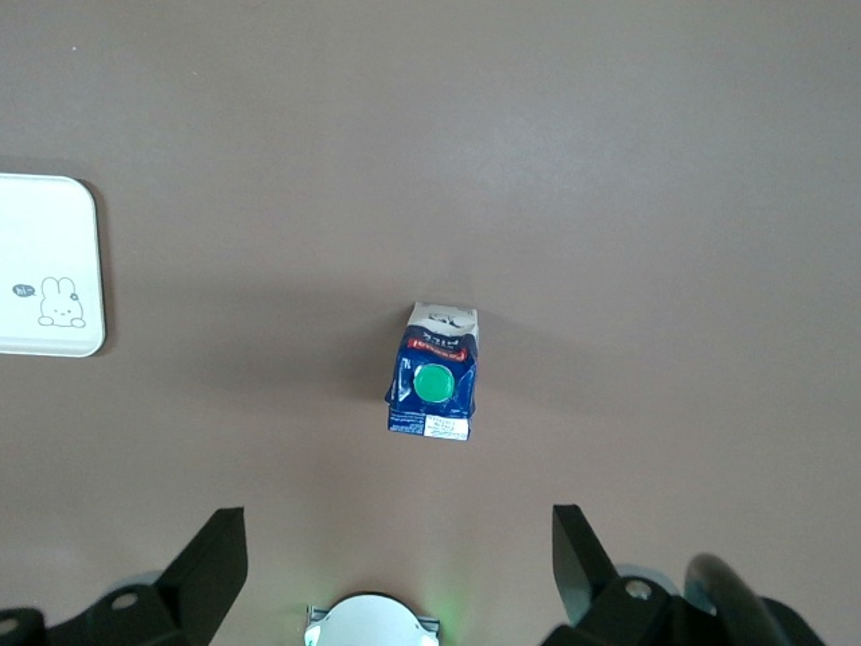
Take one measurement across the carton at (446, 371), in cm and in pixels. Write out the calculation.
Real size ≈ 7.2 cm
Opposite edges: (395, 367), (477, 374)
Size in pixels = √((477 − 395)² + (374 − 367)²) = 82 px
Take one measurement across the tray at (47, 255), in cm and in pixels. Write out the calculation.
Real size ≈ 22.2 cm
Opposite edges: (53, 176), (53, 355)
Size in pixels = 355 − 176 = 179 px
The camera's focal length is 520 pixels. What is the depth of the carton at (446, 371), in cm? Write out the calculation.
Distance from the camera = focal length × real size / size in pixels = 520 × 7.2 / 82 = 45.7 cm
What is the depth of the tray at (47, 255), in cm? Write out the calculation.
Distance from the camera = focal length × real size / size in pixels = 520 × 22.2 / 179 = 64.5 cm
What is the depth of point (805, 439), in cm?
65.6
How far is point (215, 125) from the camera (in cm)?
59.8
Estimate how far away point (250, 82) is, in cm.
58.7
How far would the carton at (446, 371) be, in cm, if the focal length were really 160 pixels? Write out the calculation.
Distance from the camera = focal length × real size / size in pixels = 160 × 7.2 / 82 = 14.0 cm
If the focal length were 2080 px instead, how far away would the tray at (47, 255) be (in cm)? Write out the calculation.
Distance from the camera = focal length × real size / size in pixels = 2080 × 22.2 / 179 = 258.0 cm
